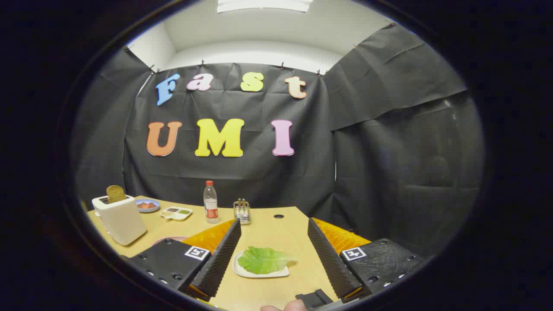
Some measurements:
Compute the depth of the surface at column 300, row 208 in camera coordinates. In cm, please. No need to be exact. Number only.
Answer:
104
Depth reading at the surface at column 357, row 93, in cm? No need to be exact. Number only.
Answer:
81
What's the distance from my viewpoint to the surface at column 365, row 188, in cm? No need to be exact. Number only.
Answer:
75
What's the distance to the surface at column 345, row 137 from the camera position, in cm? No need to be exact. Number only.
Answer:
98
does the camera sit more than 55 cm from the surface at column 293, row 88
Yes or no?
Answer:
yes
